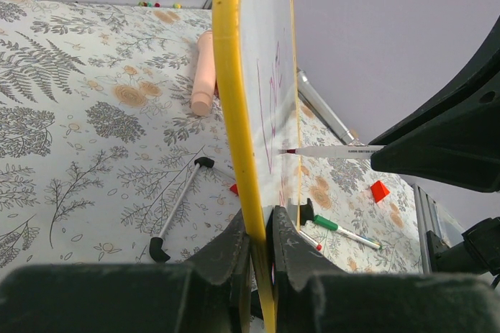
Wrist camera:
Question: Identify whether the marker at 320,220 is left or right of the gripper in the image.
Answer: Right

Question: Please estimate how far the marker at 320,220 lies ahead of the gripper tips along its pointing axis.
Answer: Approx. 6.1 in

